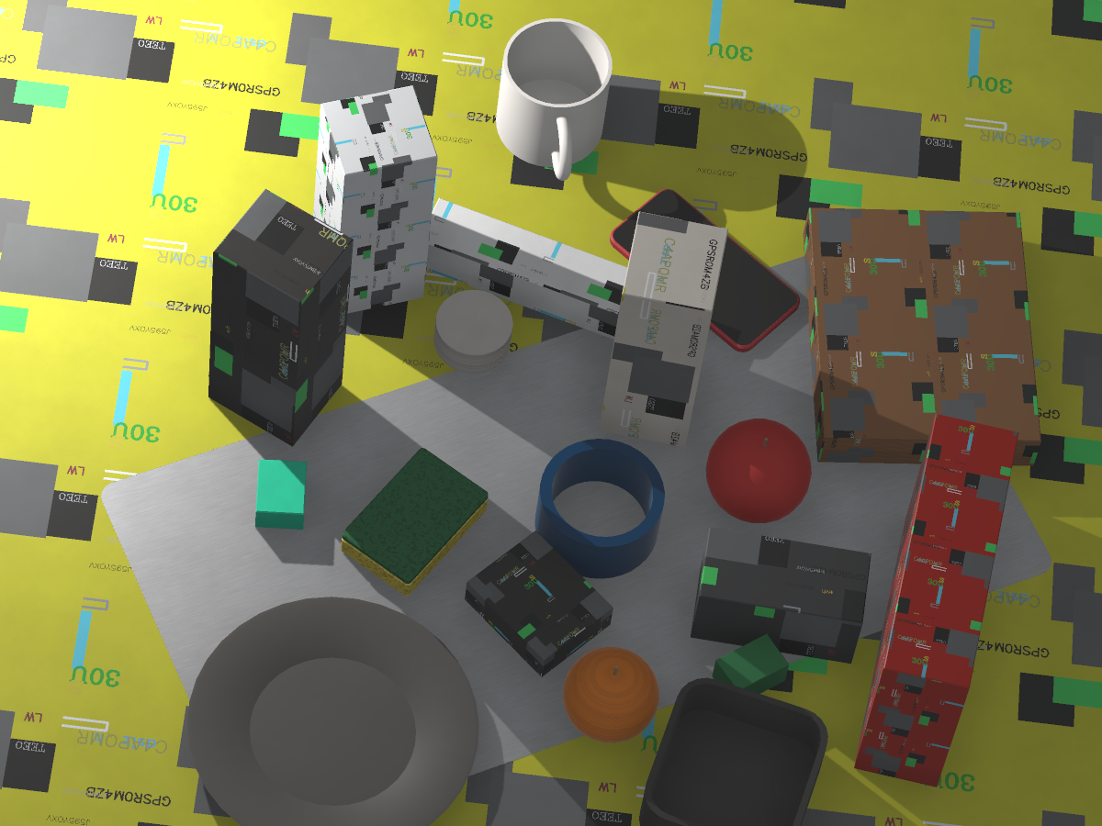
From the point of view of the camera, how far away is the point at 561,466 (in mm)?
3524

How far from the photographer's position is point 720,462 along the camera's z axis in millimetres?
3520

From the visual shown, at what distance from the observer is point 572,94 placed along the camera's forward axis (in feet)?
12.31

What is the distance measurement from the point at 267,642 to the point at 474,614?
15.7 cm

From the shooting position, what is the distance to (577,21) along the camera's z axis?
3.79 metres

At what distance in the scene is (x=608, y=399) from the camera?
3554 millimetres

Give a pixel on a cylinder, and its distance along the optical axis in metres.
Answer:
(473,331), 3.601 metres

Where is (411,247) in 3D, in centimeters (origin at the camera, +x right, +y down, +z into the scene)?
(-10.6, -12.6, 357.7)

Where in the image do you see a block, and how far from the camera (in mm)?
[281, 494], 3516 mm

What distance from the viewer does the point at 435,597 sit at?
138.11 inches

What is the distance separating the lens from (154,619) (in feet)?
11.42

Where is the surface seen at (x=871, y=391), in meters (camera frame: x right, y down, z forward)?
(0.244, -0.016, 3.588)

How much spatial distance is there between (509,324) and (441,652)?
11.20 inches

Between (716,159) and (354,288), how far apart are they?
12.95 inches

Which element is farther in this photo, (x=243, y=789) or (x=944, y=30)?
(x=944, y=30)

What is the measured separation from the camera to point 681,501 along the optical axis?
3.57m

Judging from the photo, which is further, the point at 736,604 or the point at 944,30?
the point at 944,30

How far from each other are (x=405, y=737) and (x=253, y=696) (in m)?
0.12
